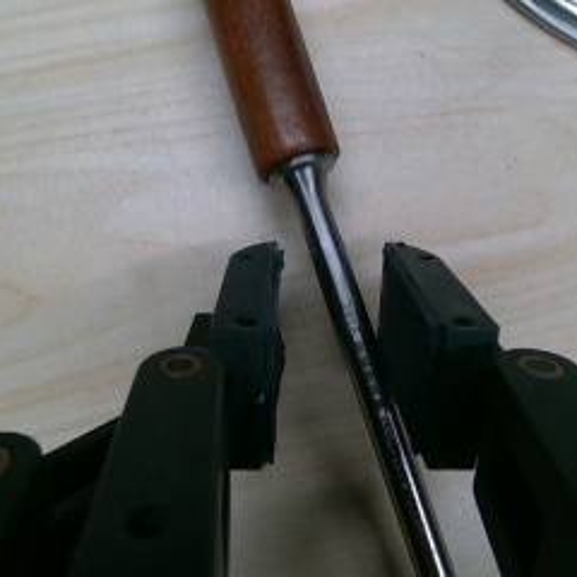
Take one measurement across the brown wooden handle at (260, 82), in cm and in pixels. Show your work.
Real size ≈ 1.8 cm
Edge pixels: (232, 92), (310, 66)
Apparent size = sqrt((310 - 232)^2 + (92 - 66)^2) = 82 px
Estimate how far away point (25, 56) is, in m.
0.12
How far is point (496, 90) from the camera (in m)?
0.12
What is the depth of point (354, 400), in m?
0.11
